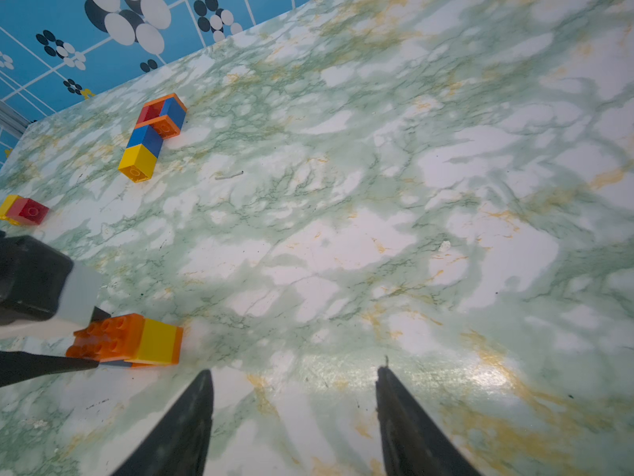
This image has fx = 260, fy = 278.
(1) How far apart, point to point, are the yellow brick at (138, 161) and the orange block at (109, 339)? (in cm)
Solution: 25.9 cm
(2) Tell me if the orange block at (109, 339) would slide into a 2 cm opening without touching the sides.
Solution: no
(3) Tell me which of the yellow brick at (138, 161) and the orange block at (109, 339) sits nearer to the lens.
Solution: the orange block
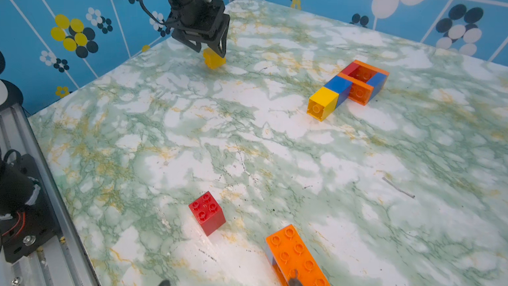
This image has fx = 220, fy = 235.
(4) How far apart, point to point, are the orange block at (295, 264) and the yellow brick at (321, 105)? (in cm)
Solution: 26.1 cm
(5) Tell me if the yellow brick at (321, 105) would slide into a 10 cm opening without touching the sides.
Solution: yes
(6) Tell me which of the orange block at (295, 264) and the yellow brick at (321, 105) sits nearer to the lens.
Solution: the orange block
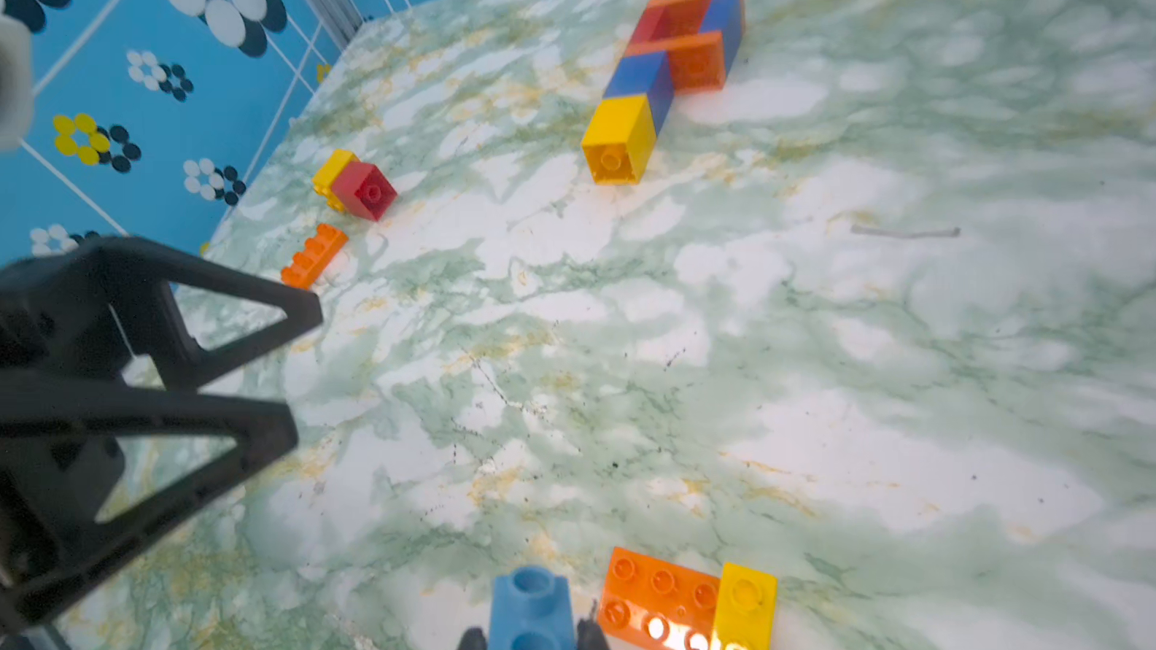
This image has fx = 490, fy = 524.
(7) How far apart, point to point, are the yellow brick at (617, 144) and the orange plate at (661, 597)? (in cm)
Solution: 23.7 cm
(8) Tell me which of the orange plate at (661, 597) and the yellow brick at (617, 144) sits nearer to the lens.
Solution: the orange plate
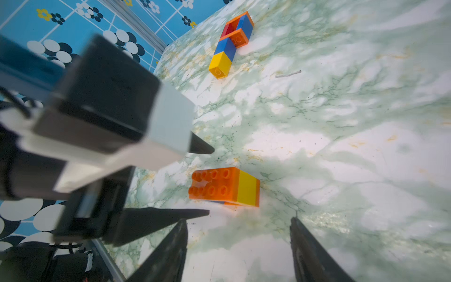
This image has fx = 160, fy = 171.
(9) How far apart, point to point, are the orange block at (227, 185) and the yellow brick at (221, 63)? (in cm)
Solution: 26.3 cm
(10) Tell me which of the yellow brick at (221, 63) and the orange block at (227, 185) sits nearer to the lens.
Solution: the orange block
